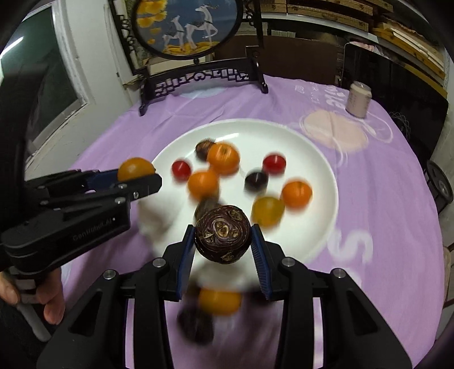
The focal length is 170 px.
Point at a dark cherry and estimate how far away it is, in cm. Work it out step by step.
Pixel: (256, 181)
Opposite edges: (245, 181), (268, 181)
Apparent size = 268 - 245 = 23 px
True size ≈ 2.9 cm
Distance = focal length · true size / apparent size = 170 · 2.9 / 23 = 21.4 cm
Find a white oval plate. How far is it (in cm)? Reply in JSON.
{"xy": [301, 233], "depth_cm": 17.7}
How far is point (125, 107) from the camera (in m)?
1.199
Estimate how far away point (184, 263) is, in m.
0.081
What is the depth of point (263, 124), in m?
0.276
